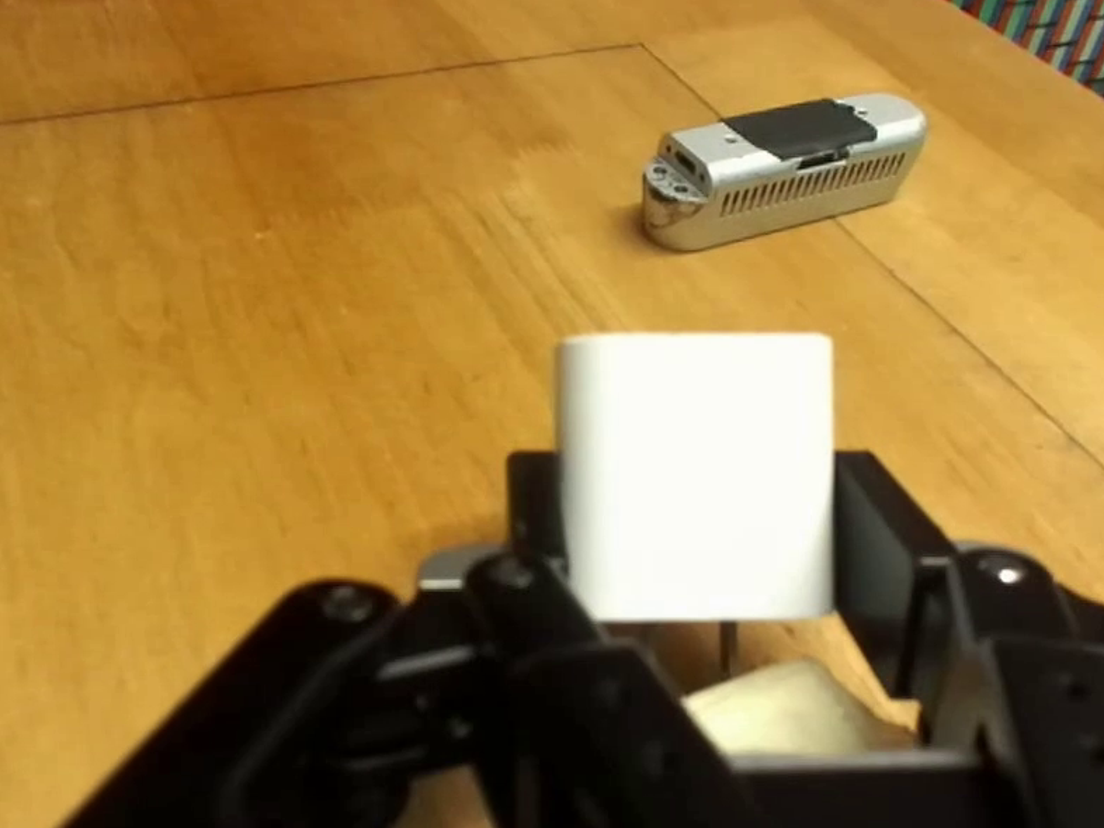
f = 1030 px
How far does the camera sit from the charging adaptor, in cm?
about 15.0 centimetres
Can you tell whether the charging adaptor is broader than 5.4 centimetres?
no
